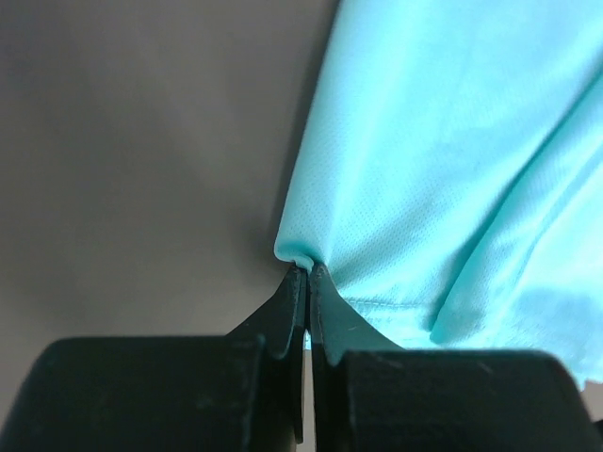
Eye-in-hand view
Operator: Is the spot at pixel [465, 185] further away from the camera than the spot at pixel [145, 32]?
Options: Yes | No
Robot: Yes
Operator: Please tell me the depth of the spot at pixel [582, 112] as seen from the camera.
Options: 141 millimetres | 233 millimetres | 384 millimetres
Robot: 141 millimetres
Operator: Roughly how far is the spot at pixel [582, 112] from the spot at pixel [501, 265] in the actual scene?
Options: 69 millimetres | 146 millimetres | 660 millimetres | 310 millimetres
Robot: 69 millimetres
